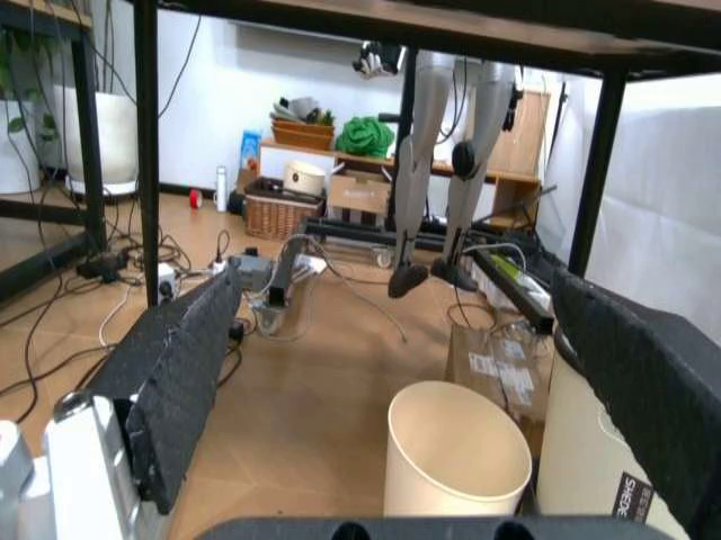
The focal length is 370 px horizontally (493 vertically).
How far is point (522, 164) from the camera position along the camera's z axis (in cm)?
234.4

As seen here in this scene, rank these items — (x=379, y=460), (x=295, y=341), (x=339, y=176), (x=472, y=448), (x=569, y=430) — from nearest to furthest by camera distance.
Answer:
(x=569, y=430) → (x=472, y=448) → (x=379, y=460) → (x=295, y=341) → (x=339, y=176)

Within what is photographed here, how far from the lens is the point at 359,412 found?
40.70 inches

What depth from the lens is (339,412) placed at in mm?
1023

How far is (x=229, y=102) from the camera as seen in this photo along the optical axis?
2.50 meters

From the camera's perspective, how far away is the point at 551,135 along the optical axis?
2.27 m

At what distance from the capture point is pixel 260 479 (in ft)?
2.64

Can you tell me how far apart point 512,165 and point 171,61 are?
2.33 meters

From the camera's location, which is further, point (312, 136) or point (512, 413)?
point (312, 136)

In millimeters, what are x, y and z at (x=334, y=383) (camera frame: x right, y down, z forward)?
(-73, 261, 1127)

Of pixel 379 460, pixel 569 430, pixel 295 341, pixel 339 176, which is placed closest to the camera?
pixel 569 430

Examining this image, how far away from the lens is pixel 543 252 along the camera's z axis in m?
2.20

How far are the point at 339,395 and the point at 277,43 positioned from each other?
200.7cm

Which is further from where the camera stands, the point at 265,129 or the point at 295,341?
the point at 265,129

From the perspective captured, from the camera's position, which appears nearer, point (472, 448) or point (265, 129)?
point (472, 448)

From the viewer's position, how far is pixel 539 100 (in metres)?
2.24

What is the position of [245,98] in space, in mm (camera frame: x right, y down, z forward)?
(-778, -895, 2500)

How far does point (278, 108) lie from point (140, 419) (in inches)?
93.26

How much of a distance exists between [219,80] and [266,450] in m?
2.18

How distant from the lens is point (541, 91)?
2.23 m

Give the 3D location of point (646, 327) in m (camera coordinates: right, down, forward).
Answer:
(0.068, 0.010, 0.084)

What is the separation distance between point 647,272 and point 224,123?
250.7 cm

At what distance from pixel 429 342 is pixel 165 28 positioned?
91.18 inches
